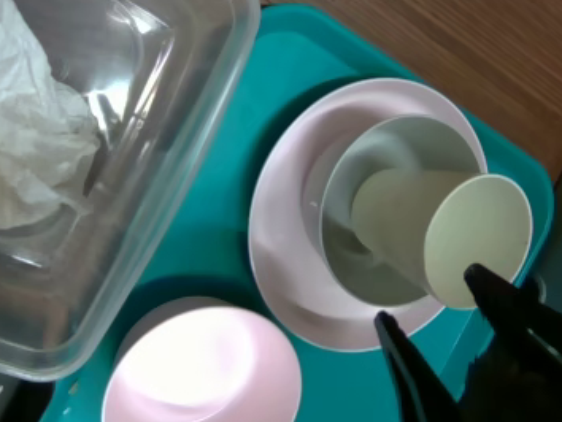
lateral correction for the small white bowl located at [205, 384] = Left
the pink plate located at [313, 306] z-depth = 356 millimetres
TCP vertical move in camera frame for the small white bowl located at [205, 384] = Down
end effector advance needed to reach the small white bowl located at [205, 384] = 177 millimetres
